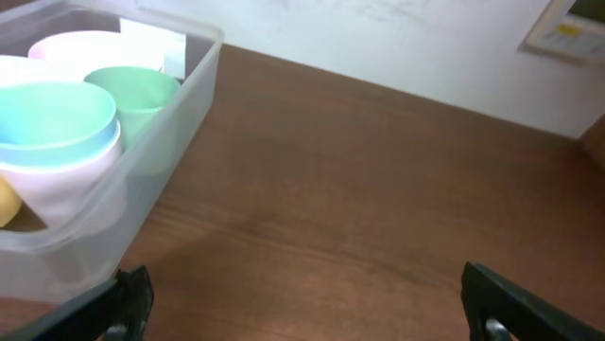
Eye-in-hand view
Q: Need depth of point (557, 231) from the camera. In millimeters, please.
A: 392
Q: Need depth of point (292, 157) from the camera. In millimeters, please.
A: 383
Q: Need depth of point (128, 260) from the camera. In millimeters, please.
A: 244
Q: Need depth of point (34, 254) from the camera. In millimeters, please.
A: 150
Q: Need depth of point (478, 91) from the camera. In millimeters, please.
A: 582
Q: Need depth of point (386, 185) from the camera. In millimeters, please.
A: 384
